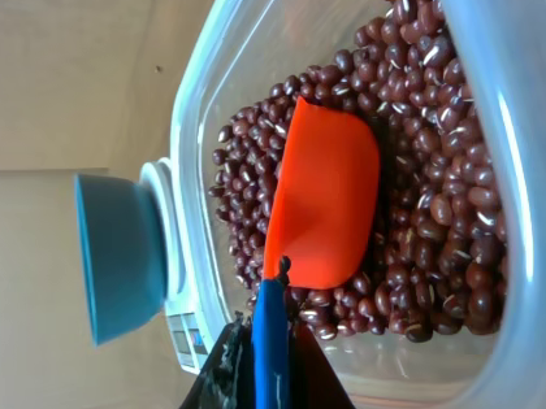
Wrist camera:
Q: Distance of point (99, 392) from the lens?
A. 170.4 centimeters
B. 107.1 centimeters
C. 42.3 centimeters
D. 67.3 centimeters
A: B
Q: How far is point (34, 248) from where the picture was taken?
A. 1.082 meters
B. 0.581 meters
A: A
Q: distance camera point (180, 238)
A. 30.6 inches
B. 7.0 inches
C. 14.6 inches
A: C
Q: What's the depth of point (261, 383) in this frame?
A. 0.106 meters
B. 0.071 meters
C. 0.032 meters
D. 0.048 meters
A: B
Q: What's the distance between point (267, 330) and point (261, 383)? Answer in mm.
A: 9 millimeters
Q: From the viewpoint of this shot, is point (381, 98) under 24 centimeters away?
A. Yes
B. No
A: A
